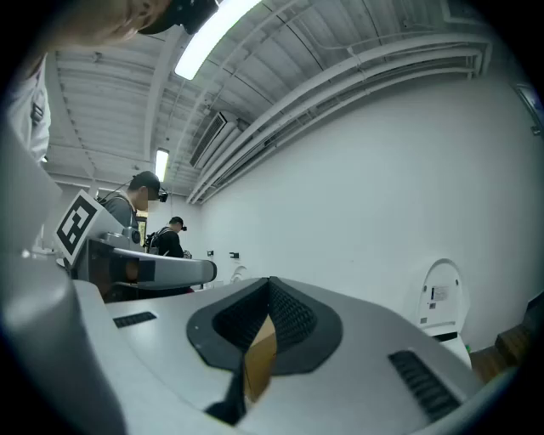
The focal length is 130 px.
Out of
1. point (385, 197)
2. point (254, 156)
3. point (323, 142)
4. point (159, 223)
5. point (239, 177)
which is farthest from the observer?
point (159, 223)

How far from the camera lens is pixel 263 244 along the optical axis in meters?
1.62

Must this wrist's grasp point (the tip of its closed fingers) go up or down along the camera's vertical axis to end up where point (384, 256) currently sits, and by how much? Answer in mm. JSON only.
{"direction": "down", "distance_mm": 250}

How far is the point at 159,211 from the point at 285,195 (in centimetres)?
353.7

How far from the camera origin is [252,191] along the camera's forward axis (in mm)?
1929

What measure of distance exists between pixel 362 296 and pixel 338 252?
412 millimetres

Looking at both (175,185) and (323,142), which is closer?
(323,142)

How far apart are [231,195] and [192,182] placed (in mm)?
1457

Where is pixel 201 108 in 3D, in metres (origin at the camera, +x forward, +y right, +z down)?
(1.214, -0.904, -1.353)

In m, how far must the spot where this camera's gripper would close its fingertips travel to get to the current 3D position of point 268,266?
1.52

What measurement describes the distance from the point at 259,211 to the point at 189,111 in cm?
167.4

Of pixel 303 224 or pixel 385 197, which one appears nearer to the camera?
pixel 385 197

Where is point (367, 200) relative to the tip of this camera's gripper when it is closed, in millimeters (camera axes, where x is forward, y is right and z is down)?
(781, 765, -175)

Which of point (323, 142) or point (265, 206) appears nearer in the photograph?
point (323, 142)

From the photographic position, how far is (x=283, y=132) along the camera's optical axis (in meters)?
1.50

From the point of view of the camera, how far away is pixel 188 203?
11.178ft

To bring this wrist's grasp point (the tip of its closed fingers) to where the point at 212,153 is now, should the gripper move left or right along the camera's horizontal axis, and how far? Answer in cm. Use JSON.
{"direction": "left", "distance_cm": 94.6}

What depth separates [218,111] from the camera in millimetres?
1323

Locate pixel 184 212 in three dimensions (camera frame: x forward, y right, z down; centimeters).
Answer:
(327.6, -252.2, -7.4)

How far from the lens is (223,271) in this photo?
7.438 ft

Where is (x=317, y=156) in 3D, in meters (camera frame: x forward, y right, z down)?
(1.236, 0.468, -0.614)

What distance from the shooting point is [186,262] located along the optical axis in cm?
9.2

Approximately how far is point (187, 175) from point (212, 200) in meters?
0.86

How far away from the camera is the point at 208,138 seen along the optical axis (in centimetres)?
147.4

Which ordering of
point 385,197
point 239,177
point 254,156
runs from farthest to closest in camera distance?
point 239,177, point 254,156, point 385,197

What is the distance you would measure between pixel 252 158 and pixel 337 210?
1.51 metres

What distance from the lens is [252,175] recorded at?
199.0cm
